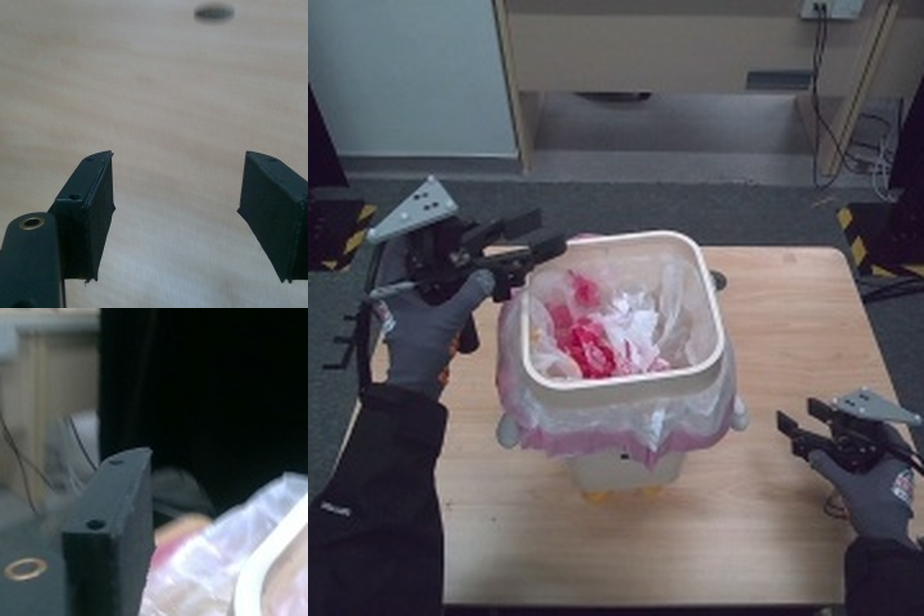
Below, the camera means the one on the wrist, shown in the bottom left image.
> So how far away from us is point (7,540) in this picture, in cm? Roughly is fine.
Approx. 158 centimetres.
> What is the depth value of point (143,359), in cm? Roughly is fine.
Approx. 145 centimetres.
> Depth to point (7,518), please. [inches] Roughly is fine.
Approx. 66 inches.
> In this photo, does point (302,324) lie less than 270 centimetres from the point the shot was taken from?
Yes.
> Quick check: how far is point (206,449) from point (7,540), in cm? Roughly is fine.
Approx. 71 centimetres.
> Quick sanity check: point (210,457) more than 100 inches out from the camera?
No.
